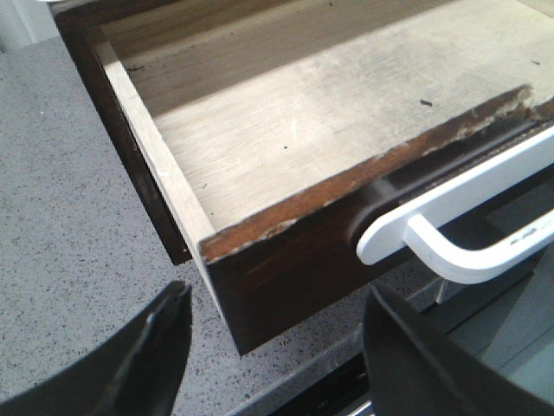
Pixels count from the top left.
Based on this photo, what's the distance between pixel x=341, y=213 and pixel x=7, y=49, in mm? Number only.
687

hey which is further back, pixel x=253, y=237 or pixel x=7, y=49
pixel x=7, y=49

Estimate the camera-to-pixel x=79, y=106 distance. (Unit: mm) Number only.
522

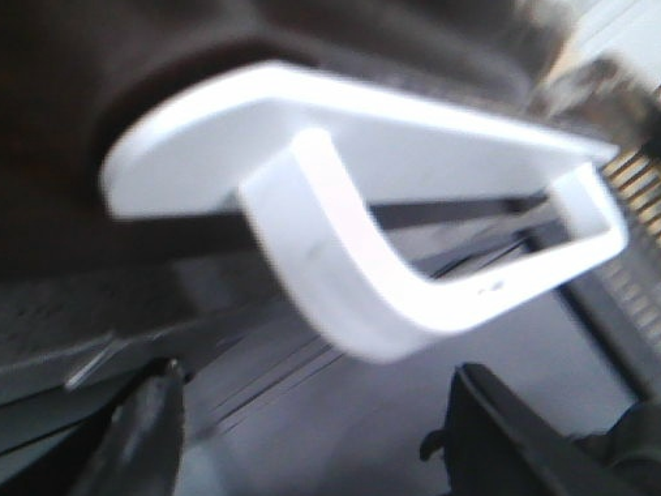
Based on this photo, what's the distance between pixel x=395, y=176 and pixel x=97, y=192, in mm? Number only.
54

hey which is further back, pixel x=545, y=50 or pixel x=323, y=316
pixel x=545, y=50

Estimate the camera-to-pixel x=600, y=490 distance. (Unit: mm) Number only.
77

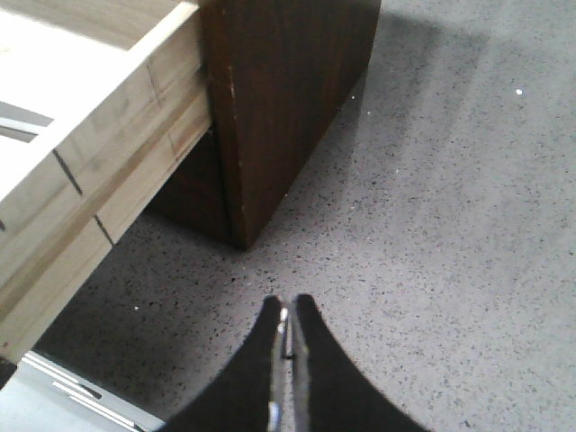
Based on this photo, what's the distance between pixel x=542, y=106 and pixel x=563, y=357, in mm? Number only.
244

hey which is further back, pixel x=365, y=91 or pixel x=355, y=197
pixel x=365, y=91

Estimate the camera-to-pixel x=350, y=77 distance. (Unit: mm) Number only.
398

